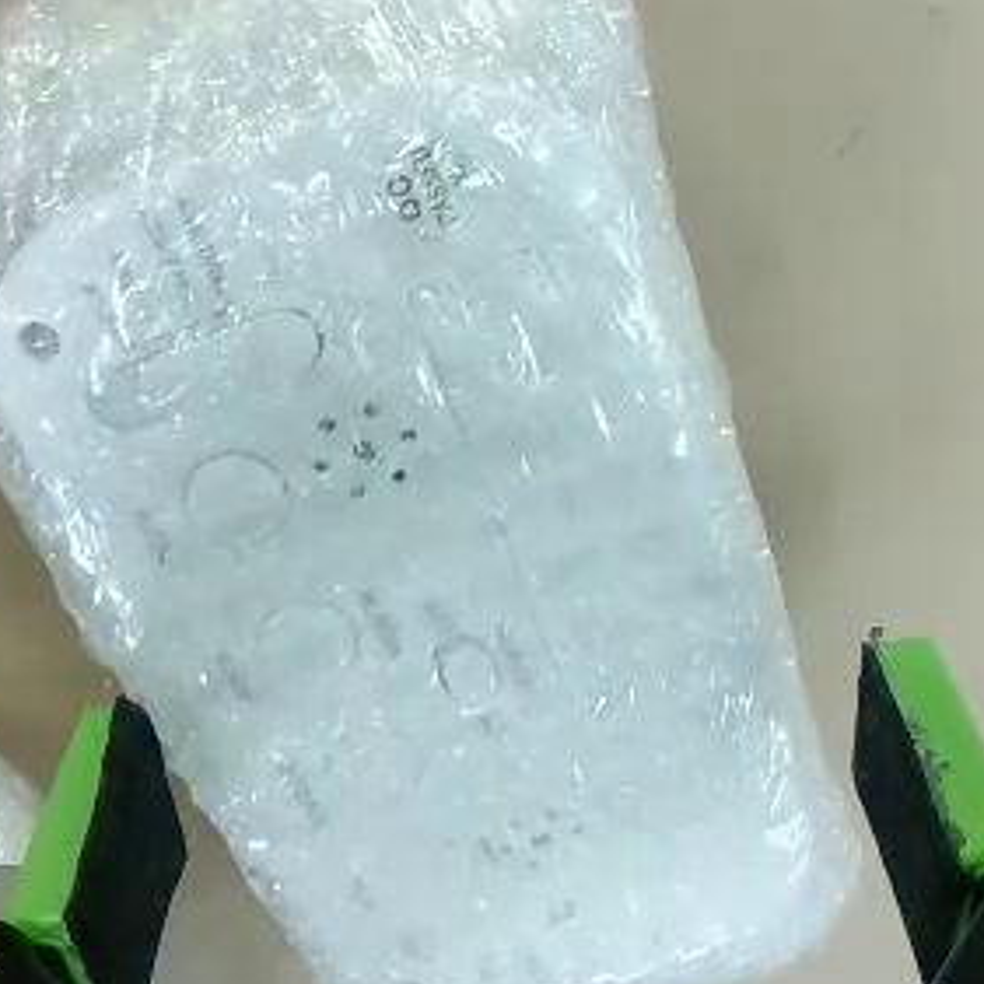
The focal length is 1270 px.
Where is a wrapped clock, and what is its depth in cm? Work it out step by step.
Pixel: (383, 506)
Edges: (43, 549), (719, 366)
Apparent span = sqrt((719 - 43)**2 + (549 - 366)**2) = 700 px
Physical span ~ 7.8 cm
Distance = focal length * physical span / apparent span = 1270 * 7.8 / 700 = 14.2 cm
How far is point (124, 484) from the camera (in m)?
0.13
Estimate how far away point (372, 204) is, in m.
0.12
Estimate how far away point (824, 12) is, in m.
0.17
